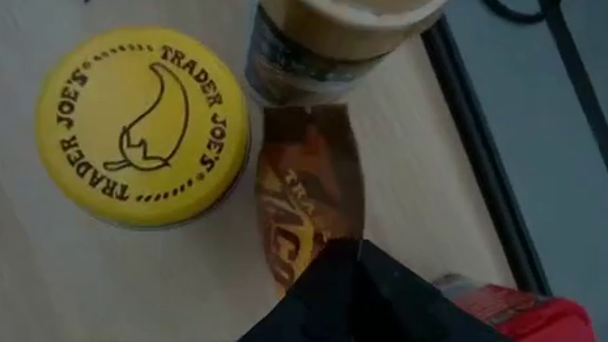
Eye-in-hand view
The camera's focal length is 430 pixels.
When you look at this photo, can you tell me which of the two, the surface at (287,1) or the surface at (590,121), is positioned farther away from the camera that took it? the surface at (590,121)
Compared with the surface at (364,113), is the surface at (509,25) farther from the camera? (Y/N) Y
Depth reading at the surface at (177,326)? I'd say 20 cm.
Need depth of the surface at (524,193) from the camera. I'd estimate 131 cm.
